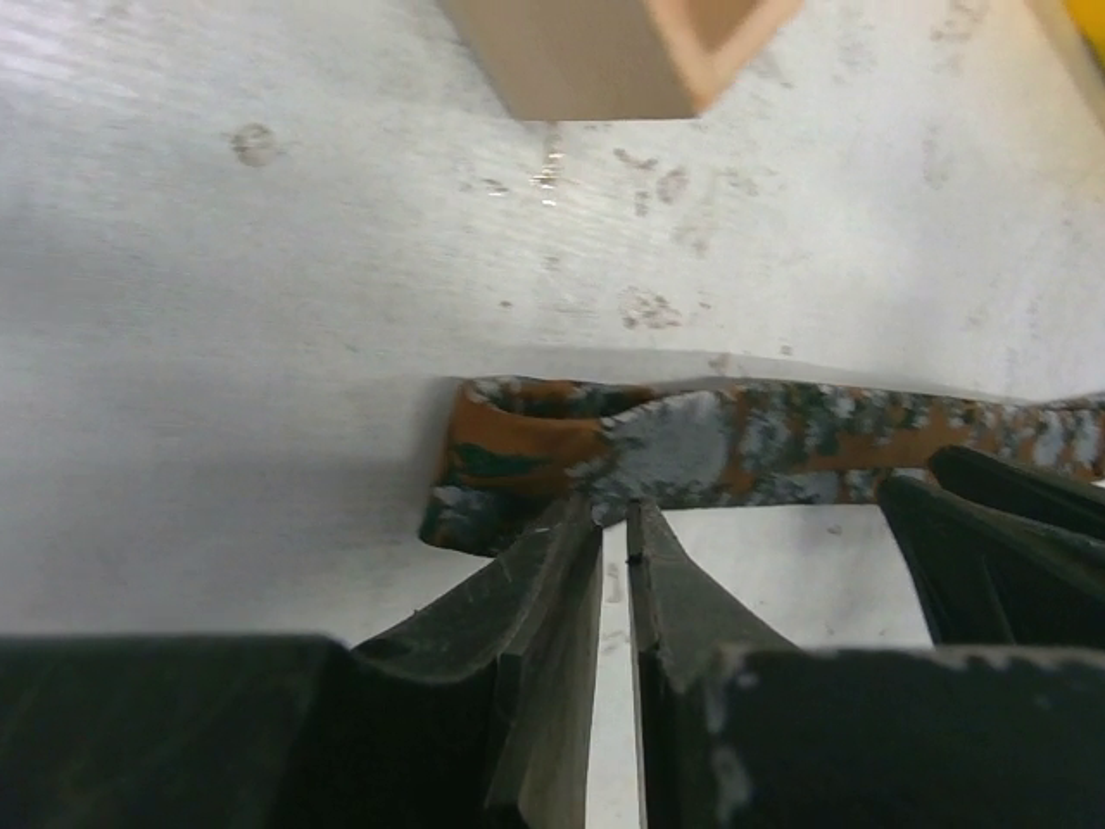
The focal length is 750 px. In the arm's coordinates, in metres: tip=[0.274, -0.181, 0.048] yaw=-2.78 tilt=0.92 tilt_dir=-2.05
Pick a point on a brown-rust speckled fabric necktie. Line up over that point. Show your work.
Brown-rust speckled fabric necktie: pixel (753, 441)
Going straight down, the gripper lands at: (539, 476)
Error right in the picture ≈ 0.077 m
Error up in the picture ≈ -0.011 m (as if seen from straight overhead; perspective puts the point's pixel above the landing spot)
Picture right, in the arm's axes = (cos(yaw), sin(yaw)) = (cos(-2.78), sin(-2.78)) = (-0.935, -0.354)
Picture up, in the arm's axes = (-sin(yaw), cos(yaw)) = (0.354, -0.935)
Move = error right × picture right + error up × picture up = 0.077 × (-0.935, -0.354) + (-0.011) × (0.354, -0.935) = (-0.076, -0.017) m
New position = tip + move = (0.274, -0.181) + (-0.076, -0.017) = (0.198, -0.198) m
Distance to move = √((-0.076)² + (-0.017)²) = 0.078 m
Lined up before moving (within 0.02 m)? 0.078 ≥ 0.02, so no
